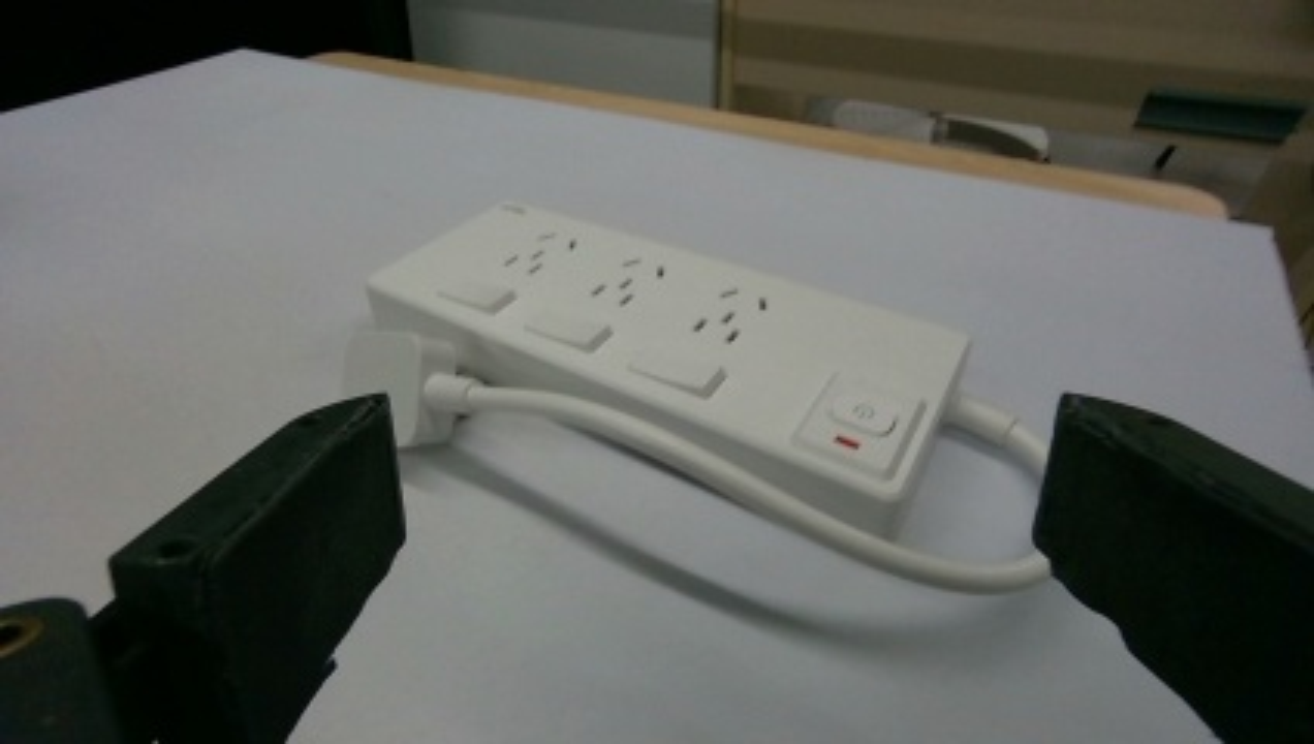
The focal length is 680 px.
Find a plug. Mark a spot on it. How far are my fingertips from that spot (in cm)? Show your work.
Where the fingertips would meet: at (709, 410), depth ≈ 11.2 cm
Plug: at (395, 361), depth ≈ 20.9 cm
Forward = object depth - fingertip depth = 20.9 - 11.2 = 9.7 cm
Right of the fingertips ≈ -9.0 cm
Down from the fingertips ≈ -1.0 cm
Total distance = sqrt(forward^2 + right^2 + down^2) = sqrt(9.7^2 + (-9.0)^2 + (-1.0)^2) = 13.3 cm
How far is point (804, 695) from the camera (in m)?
0.16
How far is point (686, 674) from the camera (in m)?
0.17
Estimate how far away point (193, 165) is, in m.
0.42
